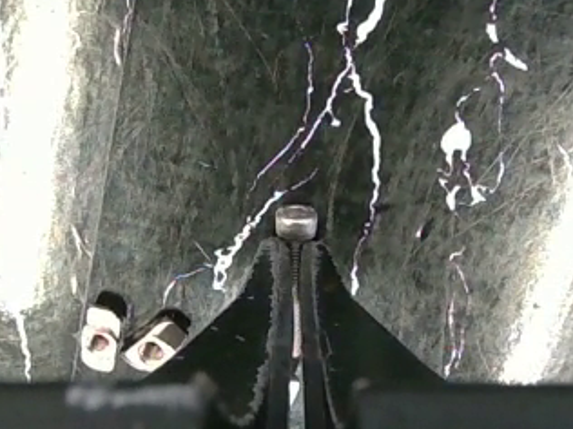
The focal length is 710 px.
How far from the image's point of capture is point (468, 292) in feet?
0.510

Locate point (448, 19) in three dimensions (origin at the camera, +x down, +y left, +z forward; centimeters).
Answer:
(-3.7, -3.1, 13.2)

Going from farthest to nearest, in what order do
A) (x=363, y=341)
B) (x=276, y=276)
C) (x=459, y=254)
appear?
1. (x=459, y=254)
2. (x=276, y=276)
3. (x=363, y=341)

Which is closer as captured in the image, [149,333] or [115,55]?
[115,55]

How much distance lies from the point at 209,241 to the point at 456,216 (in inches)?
2.06

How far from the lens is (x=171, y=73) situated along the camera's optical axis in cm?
13.9

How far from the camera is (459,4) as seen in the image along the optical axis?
0.430ft

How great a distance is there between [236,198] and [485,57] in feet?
0.189

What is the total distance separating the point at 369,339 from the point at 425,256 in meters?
0.062

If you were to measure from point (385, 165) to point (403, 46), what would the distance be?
0.081ft

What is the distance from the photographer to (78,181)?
14.9 cm

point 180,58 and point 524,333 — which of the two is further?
point 524,333

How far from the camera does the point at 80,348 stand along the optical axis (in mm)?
165

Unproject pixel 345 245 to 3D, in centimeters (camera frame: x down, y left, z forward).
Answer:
(0.6, -1.3, 15.2)

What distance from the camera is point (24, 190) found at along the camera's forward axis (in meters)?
0.150

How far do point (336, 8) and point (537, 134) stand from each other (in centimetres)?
4.8

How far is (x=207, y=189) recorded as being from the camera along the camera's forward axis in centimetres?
14.8

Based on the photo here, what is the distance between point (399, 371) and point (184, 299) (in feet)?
0.270

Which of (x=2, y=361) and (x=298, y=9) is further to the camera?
(x=2, y=361)

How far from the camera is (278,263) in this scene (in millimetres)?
139

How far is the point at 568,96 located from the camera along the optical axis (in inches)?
5.40

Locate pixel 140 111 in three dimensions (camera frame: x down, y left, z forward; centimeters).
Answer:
(-2.1, 2.9, 14.2)

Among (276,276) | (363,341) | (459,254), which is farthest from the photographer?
(459,254)
